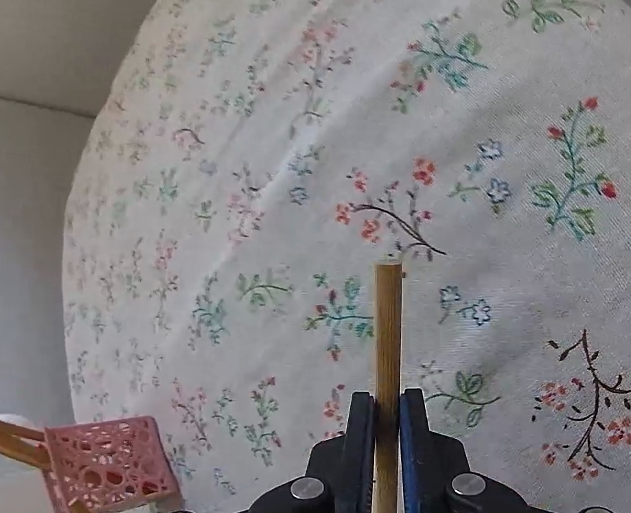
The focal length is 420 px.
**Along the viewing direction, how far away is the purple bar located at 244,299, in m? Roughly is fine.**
I can't tell, because I don't see any purple bar.

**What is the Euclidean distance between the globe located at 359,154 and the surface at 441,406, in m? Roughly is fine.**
I can't see the globe here.

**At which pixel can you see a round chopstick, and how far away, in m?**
387,328, 0.11 m

